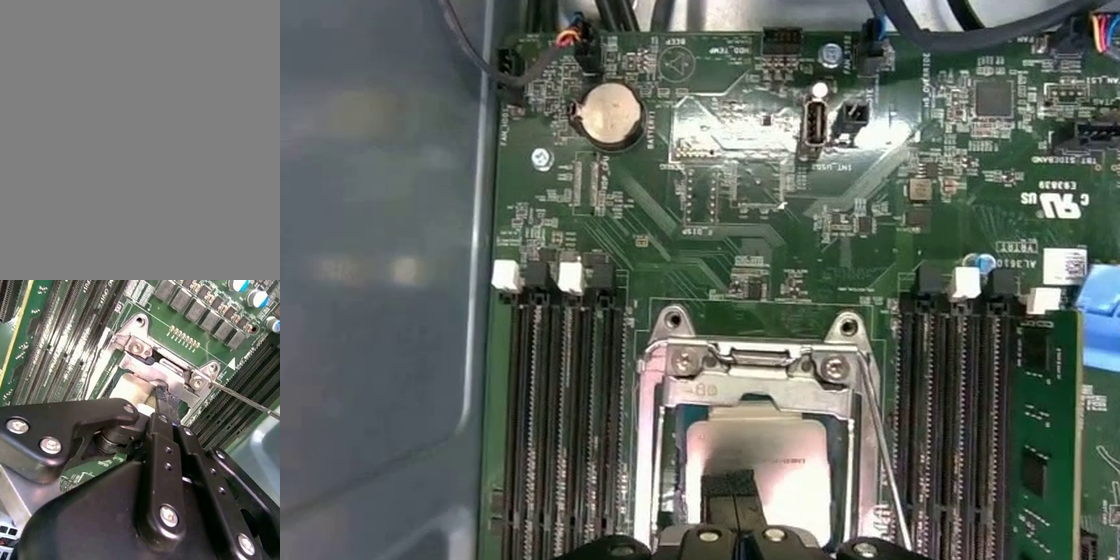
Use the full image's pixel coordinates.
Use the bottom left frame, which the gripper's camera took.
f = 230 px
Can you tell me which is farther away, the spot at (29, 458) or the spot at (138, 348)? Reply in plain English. In terms of distance to the camera, between the spot at (29, 458) and the spot at (138, 348) the larger belongs to the spot at (138, 348).
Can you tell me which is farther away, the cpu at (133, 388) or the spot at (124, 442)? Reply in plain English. In terms of distance to the camera, between the cpu at (133, 388) and the spot at (124, 442) the larger belongs to the cpu at (133, 388).
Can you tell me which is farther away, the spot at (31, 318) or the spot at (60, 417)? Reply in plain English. In terms of distance to the camera, between the spot at (31, 318) and the spot at (60, 417) the larger belongs to the spot at (31, 318).
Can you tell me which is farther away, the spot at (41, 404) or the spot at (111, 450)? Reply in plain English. In terms of distance to the camera, between the spot at (41, 404) and the spot at (111, 450) the larger belongs to the spot at (111, 450).
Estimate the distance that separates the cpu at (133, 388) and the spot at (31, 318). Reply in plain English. Measured in 3D, the distance from the cpu at (133, 388) to the spot at (31, 318) is 0.067 m.
